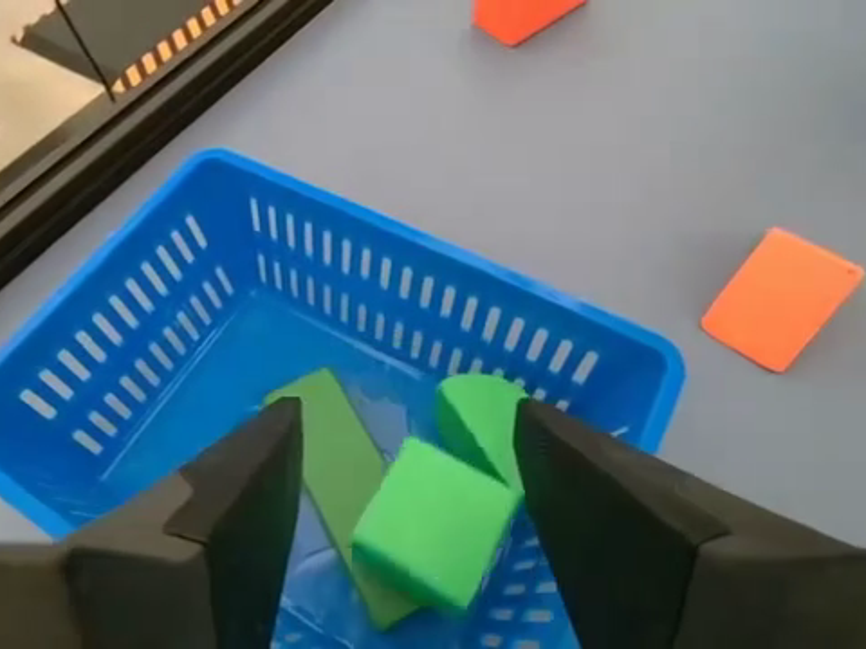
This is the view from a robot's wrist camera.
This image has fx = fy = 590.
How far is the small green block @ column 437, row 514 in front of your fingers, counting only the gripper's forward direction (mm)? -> About 21mm, forward only.
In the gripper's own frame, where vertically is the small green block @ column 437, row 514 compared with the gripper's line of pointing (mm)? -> Target offset 35mm down.
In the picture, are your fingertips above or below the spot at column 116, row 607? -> In the picture, the fingertips are above the spot at column 116, row 607.
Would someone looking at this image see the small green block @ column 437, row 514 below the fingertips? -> Yes.
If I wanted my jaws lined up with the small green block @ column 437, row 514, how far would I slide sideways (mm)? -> Close to 9mm to the right.
